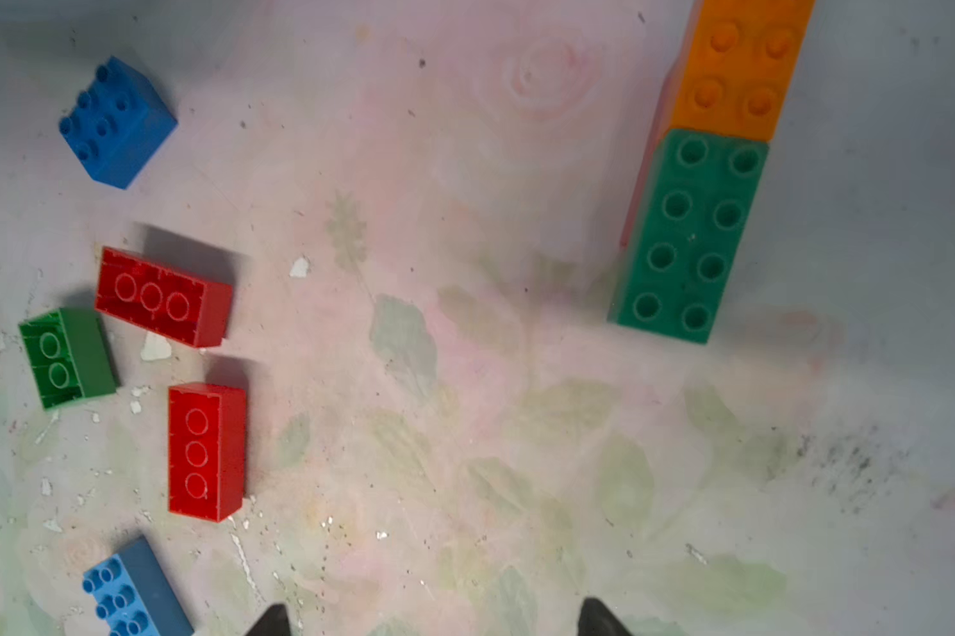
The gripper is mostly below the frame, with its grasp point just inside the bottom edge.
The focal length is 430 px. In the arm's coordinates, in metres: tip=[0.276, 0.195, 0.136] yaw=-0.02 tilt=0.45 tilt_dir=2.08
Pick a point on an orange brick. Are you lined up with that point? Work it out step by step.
Orange brick: at (735, 64)
Spot straight below the gripper: (485, 460)
Offset right in the image ≈ 0.084 m
Offset up in the image ≈ 0.142 m
Image right, in the arm's axes = (cos(yaw), sin(yaw)) = (cos(-0.02), sin(-0.02)) = (1.000, -0.020)
Image up, in the arm's axes = (-sin(yaw), cos(yaw)) = (0.020, 1.000)
Move = offset right × image right + offset up × image up = 0.084 × (1.000, -0.020) + 0.142 × (0.020, 1.000) = (0.087, 0.140) m
Goal = tip + move = (0.276, 0.195) + (0.087, 0.140) = (0.363, 0.335) m
Distance to move = √(0.087² + 0.140²) = 0.165 m
Lined up (within 0.02 m)? 0.165 ≥ 0.02, so no
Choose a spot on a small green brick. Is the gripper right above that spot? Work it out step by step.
Small green brick: at (65, 341)
Spot straight below the gripper: (485, 460)
Offset right in the image ≈ -0.233 m
Offset up in the image ≈ 0.053 m
Image right, in the arm's axes = (cos(yaw), sin(yaw)) = (cos(-0.02), sin(-0.02)) = (1.000, -0.020)
Image up, in the arm's axes = (-sin(yaw), cos(yaw)) = (0.020, 1.000)
Move = offset right × image right + offset up × image up = -0.233 × (1.000, -0.020) + 0.053 × (0.020, 1.000) = (-0.232, 0.058) m
Goal = tip + move = (0.276, 0.195) + (-0.232, 0.058) = (0.044, 0.253) m
Distance to move = √((-0.232)² + 0.058²) = 0.239 m
Lined up (within 0.02 m)? 0.239 ≥ 0.02, so no
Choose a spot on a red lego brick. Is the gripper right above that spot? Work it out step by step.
Red lego brick: at (167, 301)
Spot straight below the gripper: (485, 460)
Offset right in the image ≈ -0.160 m
Offset up in the image ≈ 0.073 m
Image right, in the arm's axes = (cos(yaw), sin(yaw)) = (cos(-0.02), sin(-0.02)) = (1.000, -0.020)
Image up, in the arm's axes = (-sin(yaw), cos(yaw)) = (0.020, 1.000)
Move = offset right × image right + offset up × image up = -0.160 × (1.000, -0.020) + 0.073 × (0.020, 1.000) = (-0.159, 0.076) m
Goal = tip + move = (0.276, 0.195) + (-0.159, 0.076) = (0.117, 0.271) m
Distance to move = √((-0.159)² + 0.076²) = 0.176 m
Lined up (within 0.02 m)? 0.176 ≥ 0.02, so no
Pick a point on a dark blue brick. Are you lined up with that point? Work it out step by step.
Dark blue brick: at (115, 128)
Spot straight below the gripper: (485, 460)
Offset right in the image ≈ -0.186 m
Offset up in the image ≈ 0.154 m
Image right, in the arm's axes = (cos(yaw), sin(yaw)) = (cos(-0.02), sin(-0.02)) = (1.000, -0.020)
Image up, in the arm's axes = (-sin(yaw), cos(yaw)) = (0.020, 1.000)
Move = offset right × image right + offset up × image up = -0.186 × (1.000, -0.020) + 0.154 × (0.020, 1.000) = (-0.183, 0.158) m
Goal = tip + move = (0.276, 0.195) + (-0.183, 0.158) = (0.093, 0.353) m
Distance to move = √((-0.183)² + 0.158²) = 0.242 m
Lined up (within 0.02 m)? 0.242 ≥ 0.02, so no
